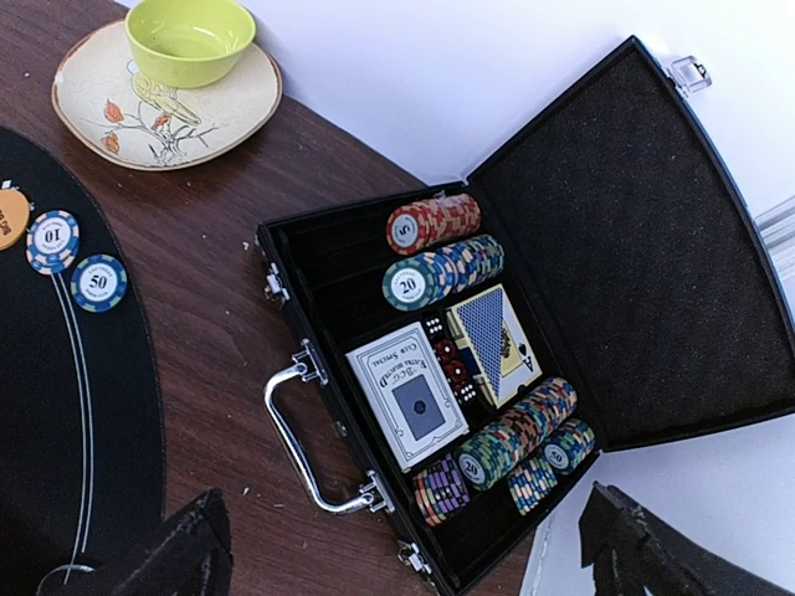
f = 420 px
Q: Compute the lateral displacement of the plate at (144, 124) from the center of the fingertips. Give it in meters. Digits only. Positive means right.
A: -0.209
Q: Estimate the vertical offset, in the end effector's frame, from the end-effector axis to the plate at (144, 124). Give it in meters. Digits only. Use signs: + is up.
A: 0.101
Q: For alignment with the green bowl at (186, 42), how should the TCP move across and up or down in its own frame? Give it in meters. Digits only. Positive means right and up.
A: [-0.200, 0.176]
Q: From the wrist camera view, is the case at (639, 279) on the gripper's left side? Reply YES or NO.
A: NO
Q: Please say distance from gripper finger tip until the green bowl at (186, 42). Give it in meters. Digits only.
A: 0.404
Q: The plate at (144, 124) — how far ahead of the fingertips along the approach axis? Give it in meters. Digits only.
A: 0.242
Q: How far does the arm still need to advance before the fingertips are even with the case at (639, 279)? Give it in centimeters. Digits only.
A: 21.7
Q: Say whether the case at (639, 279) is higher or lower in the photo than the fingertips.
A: higher
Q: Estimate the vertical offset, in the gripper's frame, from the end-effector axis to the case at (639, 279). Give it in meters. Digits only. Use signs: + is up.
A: -0.022
